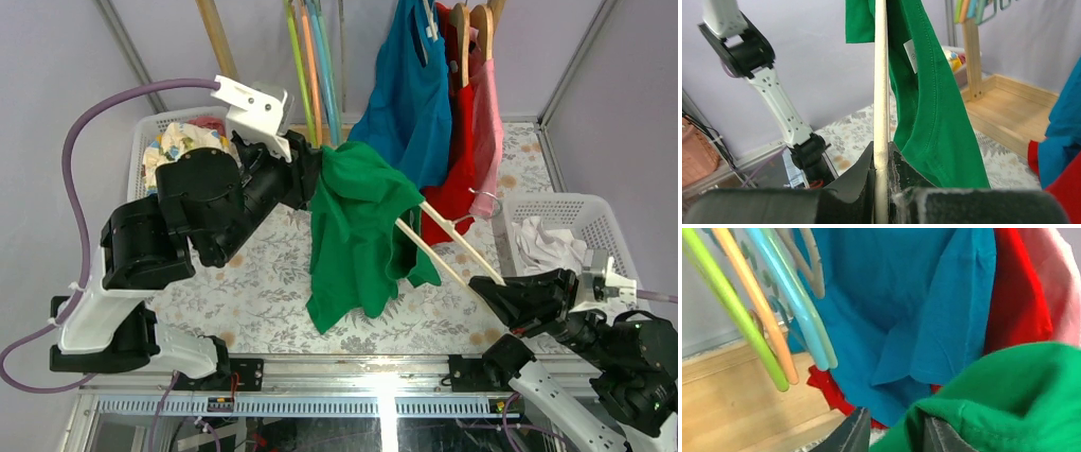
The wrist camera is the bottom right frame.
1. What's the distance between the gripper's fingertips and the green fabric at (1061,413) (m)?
About 0.062m.
